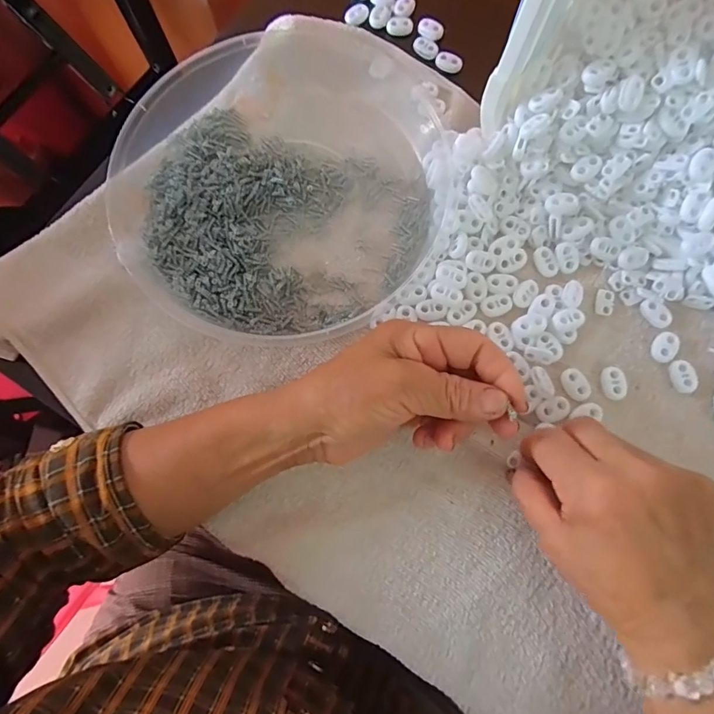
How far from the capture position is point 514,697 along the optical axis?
0.254m

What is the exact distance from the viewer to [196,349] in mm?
312

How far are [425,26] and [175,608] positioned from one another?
1.842ft

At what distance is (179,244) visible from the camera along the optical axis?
311mm

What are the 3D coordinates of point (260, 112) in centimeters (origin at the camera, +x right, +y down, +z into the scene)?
(-7.6, -19.3, 35.2)

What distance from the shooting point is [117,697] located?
0.736 feet

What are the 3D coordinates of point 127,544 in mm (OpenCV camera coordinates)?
(-125, 102, 243)

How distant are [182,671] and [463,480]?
19.8 cm

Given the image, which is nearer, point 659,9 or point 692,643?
point 692,643

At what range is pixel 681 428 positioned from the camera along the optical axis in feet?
0.961

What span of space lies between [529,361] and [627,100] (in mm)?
177

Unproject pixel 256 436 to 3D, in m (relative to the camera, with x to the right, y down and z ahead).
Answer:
(-0.054, 0.042, 0.237)

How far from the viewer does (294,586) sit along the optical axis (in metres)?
0.273

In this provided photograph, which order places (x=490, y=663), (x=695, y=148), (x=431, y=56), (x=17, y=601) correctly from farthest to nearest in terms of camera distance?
(x=431, y=56) > (x=695, y=148) > (x=490, y=663) > (x=17, y=601)

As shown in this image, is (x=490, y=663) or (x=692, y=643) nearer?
(x=692, y=643)

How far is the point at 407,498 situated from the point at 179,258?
8.80 inches

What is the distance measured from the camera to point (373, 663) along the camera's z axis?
0.374 m

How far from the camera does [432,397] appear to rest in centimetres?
22.6

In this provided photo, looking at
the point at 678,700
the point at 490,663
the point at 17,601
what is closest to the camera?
the point at 678,700

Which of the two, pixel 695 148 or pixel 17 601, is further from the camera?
pixel 695 148

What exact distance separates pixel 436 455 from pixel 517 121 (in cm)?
23.7

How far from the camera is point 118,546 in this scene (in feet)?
0.791

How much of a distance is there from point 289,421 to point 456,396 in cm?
8.7
